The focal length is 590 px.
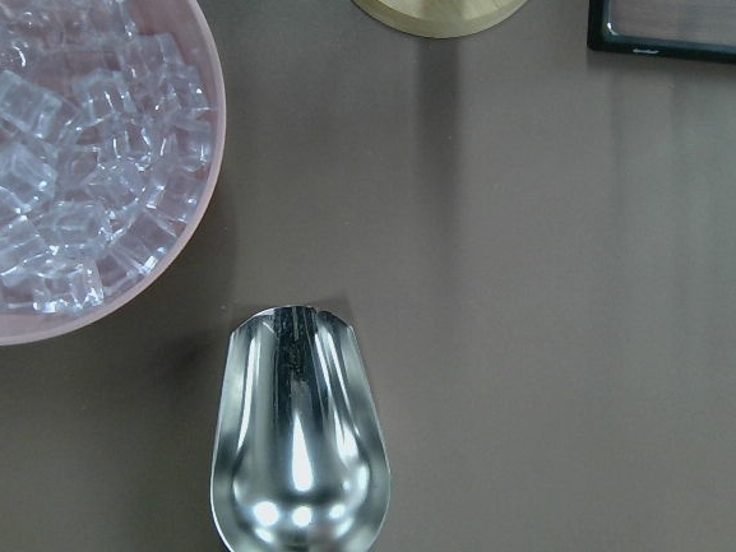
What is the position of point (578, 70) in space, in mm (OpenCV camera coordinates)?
(133, -130, 376)

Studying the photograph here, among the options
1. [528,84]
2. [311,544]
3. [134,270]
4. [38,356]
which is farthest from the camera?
[528,84]

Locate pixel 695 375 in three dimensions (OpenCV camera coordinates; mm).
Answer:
(215, 65, 388)

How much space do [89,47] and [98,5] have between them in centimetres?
2.2

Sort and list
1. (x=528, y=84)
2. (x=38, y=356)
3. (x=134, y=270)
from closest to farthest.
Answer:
(x=134, y=270), (x=38, y=356), (x=528, y=84)

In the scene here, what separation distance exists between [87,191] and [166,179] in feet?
0.134

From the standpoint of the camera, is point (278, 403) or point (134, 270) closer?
point (134, 270)

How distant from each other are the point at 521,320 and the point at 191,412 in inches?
8.27

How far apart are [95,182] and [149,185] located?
29mm

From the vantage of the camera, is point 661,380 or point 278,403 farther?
point 661,380

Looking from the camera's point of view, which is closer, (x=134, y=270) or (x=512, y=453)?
(x=134, y=270)

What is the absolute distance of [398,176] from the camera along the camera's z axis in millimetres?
363

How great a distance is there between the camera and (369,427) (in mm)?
332

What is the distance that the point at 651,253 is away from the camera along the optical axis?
1.256 ft

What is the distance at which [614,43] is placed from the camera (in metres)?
0.370

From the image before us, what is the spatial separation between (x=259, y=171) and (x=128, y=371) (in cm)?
14.2

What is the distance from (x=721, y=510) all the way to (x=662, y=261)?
0.172 metres

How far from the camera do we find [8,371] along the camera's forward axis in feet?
1.109

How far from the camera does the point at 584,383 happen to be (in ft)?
1.243

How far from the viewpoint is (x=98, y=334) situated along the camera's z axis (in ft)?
1.130

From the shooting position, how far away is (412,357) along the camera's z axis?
0.366m

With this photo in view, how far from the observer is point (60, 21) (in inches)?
11.63

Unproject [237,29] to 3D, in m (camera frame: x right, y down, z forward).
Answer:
(-0.077, -0.146, 0.351)
